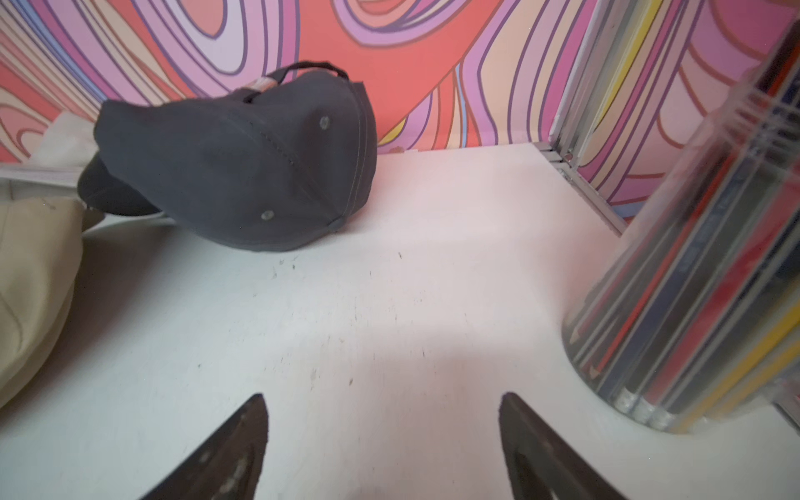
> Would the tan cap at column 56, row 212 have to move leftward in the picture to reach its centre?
no
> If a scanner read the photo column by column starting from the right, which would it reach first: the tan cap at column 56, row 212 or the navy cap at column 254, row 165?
the navy cap
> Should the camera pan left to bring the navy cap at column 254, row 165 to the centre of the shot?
yes
